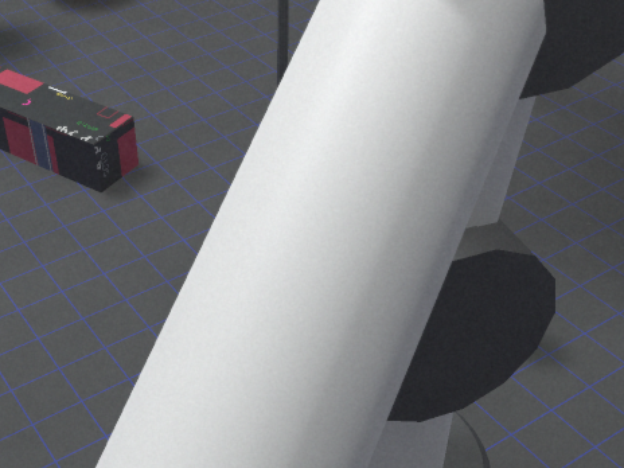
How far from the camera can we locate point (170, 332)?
0.783 ft

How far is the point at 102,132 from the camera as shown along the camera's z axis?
2.153 feet

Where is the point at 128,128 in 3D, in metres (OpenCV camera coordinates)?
(-0.132, -0.076, 0.673)

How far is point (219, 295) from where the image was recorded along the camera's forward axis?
0.760ft

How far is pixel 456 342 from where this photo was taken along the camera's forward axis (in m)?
0.348

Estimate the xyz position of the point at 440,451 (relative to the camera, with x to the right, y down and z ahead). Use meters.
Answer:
(0.056, 0.096, 0.423)

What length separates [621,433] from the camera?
51.9 cm

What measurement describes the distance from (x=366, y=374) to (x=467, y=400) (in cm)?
15.5

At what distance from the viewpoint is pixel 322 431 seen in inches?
8.74

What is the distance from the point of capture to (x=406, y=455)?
0.406m

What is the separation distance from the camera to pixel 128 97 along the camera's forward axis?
2.544 feet

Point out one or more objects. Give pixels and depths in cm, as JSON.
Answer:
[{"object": "box", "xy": [30, 119], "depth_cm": 66.9}]
